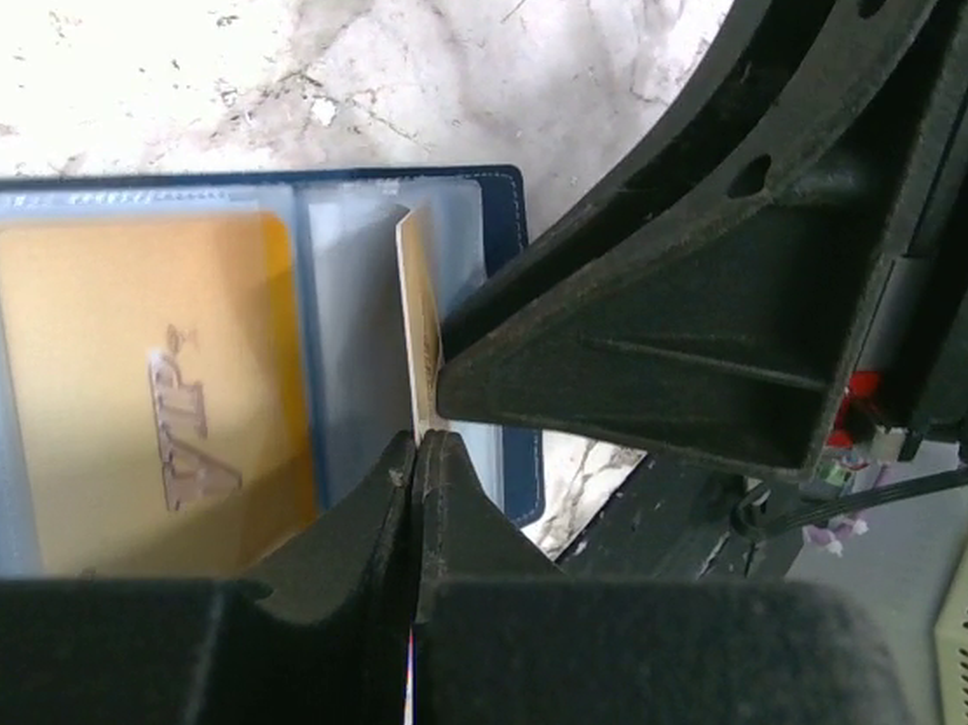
(1) In the approach direction, what's the distance between the fingertips and the gold card near x=145, y=300? Give it in millimetres.
Solution: 14mm.
(2) hmm, the gold card near x=145, y=300... left of my hand or right?
(a) left
(b) right
Solution: a
